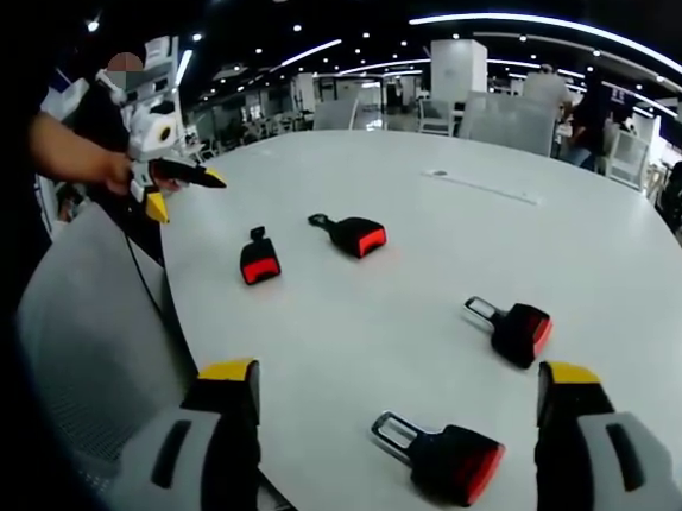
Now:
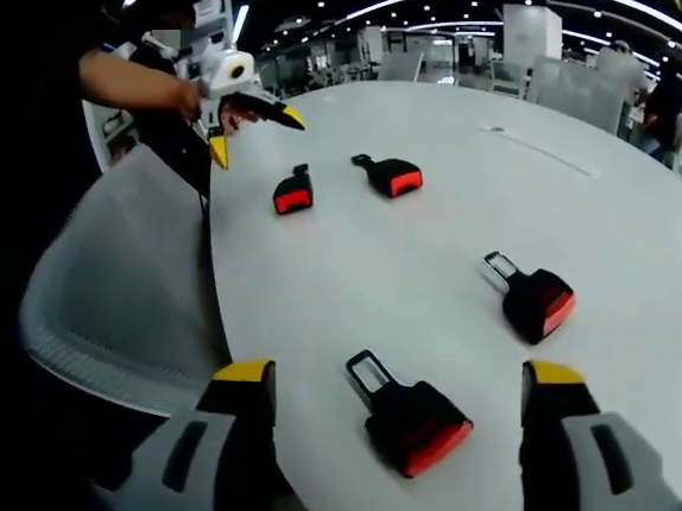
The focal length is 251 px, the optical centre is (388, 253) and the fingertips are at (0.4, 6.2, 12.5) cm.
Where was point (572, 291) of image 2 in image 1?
[548, 317]
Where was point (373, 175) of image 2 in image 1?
[336, 236]
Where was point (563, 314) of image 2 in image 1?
[545, 338]
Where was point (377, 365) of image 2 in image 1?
[401, 423]
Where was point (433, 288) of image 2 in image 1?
[425, 340]
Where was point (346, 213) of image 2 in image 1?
[317, 278]
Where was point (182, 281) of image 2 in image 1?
[156, 356]
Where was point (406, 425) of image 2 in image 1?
[452, 464]
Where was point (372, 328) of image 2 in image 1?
[382, 389]
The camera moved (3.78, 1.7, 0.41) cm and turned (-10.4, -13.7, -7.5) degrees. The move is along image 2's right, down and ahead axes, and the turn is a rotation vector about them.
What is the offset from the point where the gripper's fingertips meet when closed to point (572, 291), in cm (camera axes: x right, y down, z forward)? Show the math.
In image 1: (548, 317)
Lens distortion: noticeable, but triangulation still works here
Without the rotation = (548, 317) rotated by (10.4, 13.7, 7.5) degrees = (630, 306)
Disparity in x = 630 - 572 = 58 px
Pixels from centre = 630 - 388 = 242 px
Depth = (focal length * move right - pixels from centre * move ahead) / disparity = (251 * 3.78 - 242 * 0.41) / 58 = (948.78 - 99.22) / 58 = 849.56 / 58 = 14.6 cm
Right of the camera: about 13.4 cm
Down from the camera: about 2.8 cm
Offset = (right, down, depth) - fingertips = (13.4, 2.8, 14.6) - (0.4, 6.2, 12.5) = (13.0, -3.4, 2.1) cm
If I closed now, would that point be between the fingertips? no
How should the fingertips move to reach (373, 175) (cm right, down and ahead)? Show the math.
In image 1: (336, 236)
Lens distortion: small
Without the rotation = (336, 236) rotated by (10.4, 13.7, 7.5) degrees = (402, 187)
Disparity in x = 402 - 373 = 29 px
Pixels from centre = 402 - 388 = 14 px
Depth = (focal length * move right - pixels from centre * move ahead) / disparity = (251 * 3.78 - 14 * 0.41) / 29 = (948.78 - 5.74) / 29 = 943.04 / 29 = 32.5 cm
Right of the camera: about -2.0 cm
Down from the camera: about -10.5 cm
Offset = (right, down, depth) - fingertips = (-2.0, -10.5, 32.5) - (0.4, 6.2, 12.5) = (-2.4, -16.7, 20.0) cm
If I closed now, would that point be between the fingertips? no
